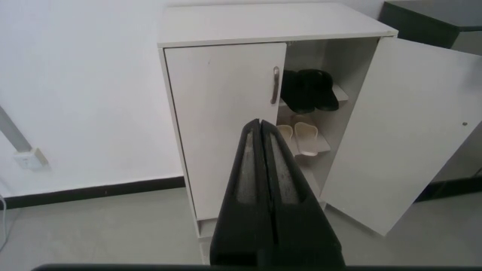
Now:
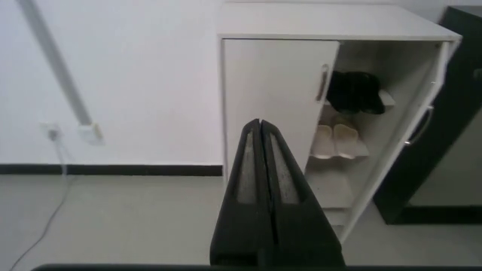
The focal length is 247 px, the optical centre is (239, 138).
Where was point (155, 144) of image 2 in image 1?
[110, 163]
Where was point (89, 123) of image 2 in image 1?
[29, 148]
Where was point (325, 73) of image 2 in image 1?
[277, 75]
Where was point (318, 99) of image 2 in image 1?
[273, 102]
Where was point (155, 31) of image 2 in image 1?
[92, 42]
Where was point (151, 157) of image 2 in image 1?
[108, 177]
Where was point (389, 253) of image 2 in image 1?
[358, 240]
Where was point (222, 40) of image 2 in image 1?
[163, 49]
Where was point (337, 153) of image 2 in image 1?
[299, 151]
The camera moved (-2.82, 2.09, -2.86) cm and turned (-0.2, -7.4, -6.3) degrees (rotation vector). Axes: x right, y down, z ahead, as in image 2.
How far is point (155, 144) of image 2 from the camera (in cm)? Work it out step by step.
Match in image 1: (110, 163)
Lens distortion: small
Without the rotation = (110, 163) rotated by (0.2, 7.4, 6.3) degrees = (146, 149)
Disparity in x = 146 - 155 = -9 px, too small to triangulate
Depth by eye ≈ 107.4 cm
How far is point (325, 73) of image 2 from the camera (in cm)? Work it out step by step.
Match in image 1: (277, 75)
Lens distortion: small
Without the rotation = (277, 75) rotated by (0.2, 7.4, 6.3) degrees = (318, 79)
Disparity in x = 318 - 325 = -7 px, too small to triangulate
Depth by eye ≈ 55.7 cm
